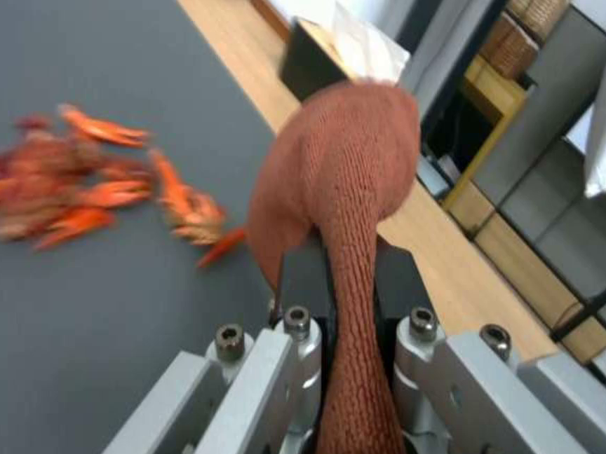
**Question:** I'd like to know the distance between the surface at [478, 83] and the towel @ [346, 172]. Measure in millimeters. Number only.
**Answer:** 2109

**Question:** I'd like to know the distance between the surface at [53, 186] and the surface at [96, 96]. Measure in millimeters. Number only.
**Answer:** 116

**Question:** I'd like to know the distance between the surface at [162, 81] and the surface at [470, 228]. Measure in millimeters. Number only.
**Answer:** 2522

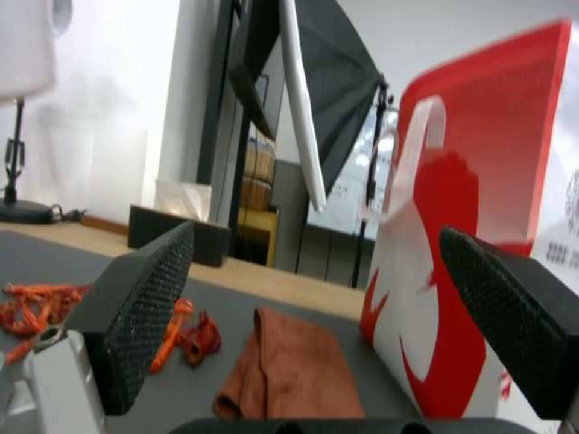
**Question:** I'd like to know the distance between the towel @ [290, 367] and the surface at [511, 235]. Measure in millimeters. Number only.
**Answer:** 228

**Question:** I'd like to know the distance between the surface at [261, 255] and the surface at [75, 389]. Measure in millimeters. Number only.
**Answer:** 2531

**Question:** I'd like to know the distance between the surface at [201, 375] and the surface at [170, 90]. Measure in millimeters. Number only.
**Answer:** 754

